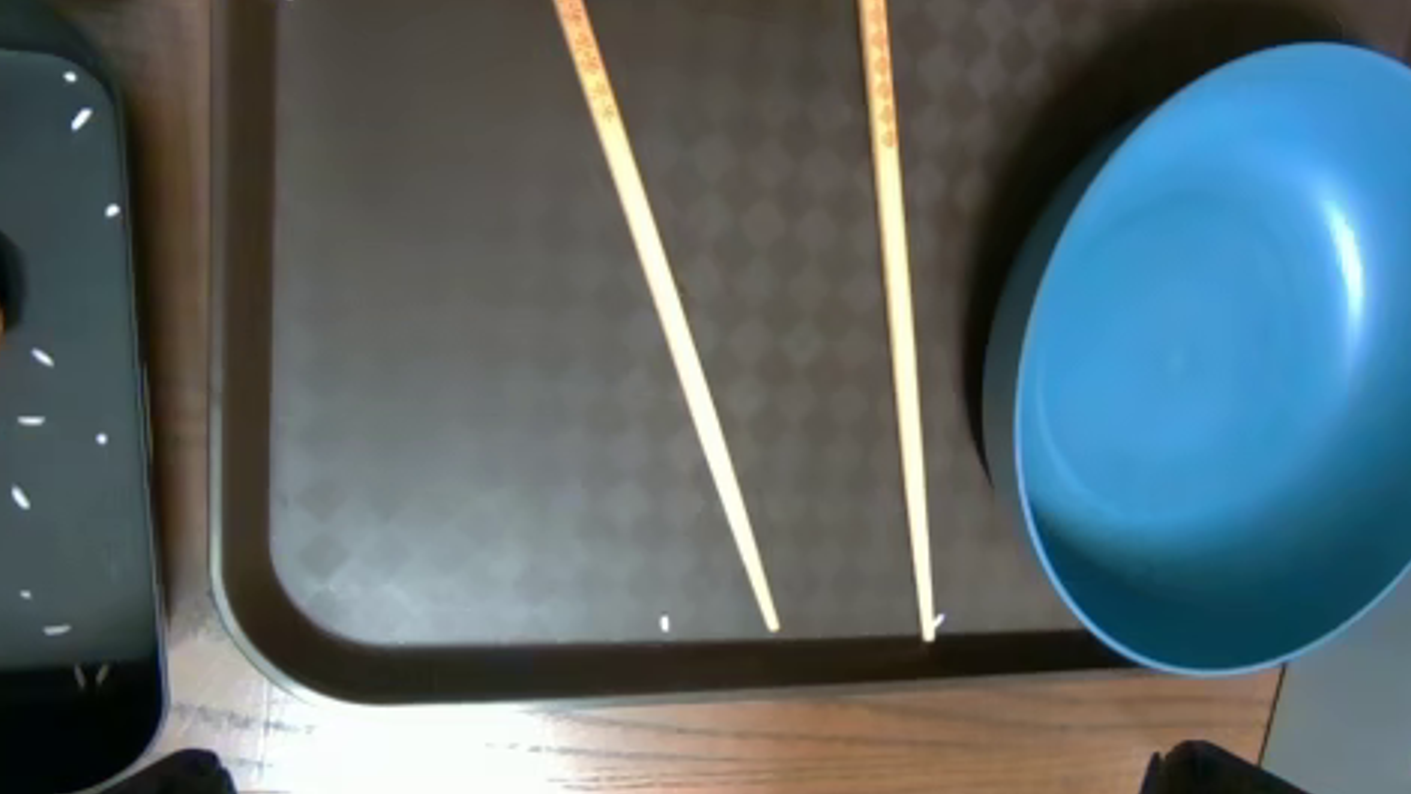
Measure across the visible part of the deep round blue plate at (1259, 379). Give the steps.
Real size ≈ 20.1 cm
Opposite edges: (1159, 668), (1364, 51)
Size in pixels = √((1364 − 1159)² + (668 − 51)²) = 650 px
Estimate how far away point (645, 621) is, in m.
0.312
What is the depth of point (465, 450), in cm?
28.3
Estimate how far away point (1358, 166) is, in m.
0.328
